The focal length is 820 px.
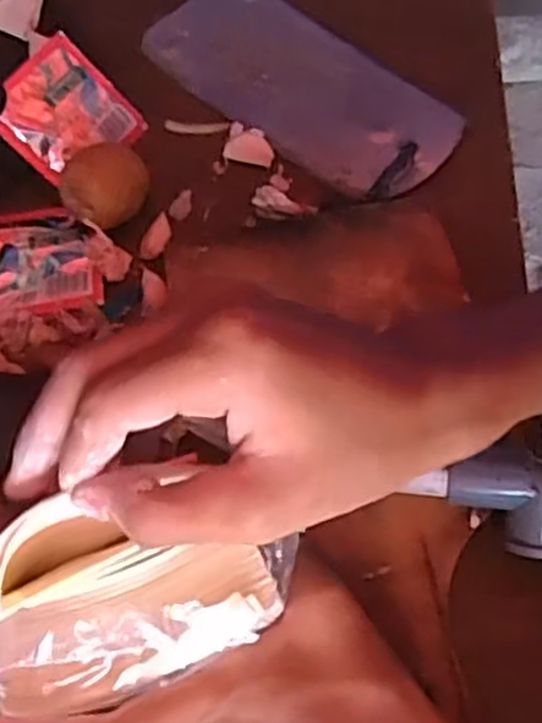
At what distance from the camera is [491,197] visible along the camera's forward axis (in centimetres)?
50.6

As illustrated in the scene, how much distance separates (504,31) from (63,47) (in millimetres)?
1249

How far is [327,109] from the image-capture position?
0.543 meters

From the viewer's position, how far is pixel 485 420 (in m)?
0.274

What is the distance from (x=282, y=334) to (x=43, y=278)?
299 millimetres

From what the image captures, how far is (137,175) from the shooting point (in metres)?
0.499

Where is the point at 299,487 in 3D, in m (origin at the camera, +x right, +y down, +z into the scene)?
(0.009, 0.037, 0.241)

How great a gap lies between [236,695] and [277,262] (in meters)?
0.250

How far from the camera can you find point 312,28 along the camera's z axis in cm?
58.1

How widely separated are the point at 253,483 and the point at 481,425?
0.276 ft

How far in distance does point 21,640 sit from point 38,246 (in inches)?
11.57

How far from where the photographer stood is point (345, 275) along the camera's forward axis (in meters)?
0.459

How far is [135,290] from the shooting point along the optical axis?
488 mm

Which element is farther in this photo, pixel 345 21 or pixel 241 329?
pixel 345 21

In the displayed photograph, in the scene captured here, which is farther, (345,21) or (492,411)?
(345,21)

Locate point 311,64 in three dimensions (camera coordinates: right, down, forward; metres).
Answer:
(0.028, -0.205, 0.565)

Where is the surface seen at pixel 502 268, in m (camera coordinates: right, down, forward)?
(0.134, -0.054, 0.464)

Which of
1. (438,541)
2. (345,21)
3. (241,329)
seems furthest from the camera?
(345,21)

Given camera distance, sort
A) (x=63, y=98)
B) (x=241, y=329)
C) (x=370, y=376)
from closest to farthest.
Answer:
(x=241, y=329)
(x=370, y=376)
(x=63, y=98)

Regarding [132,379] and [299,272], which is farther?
[299,272]

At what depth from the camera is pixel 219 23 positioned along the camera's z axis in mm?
588

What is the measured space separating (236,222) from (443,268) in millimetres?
131

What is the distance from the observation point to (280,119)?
0.539m
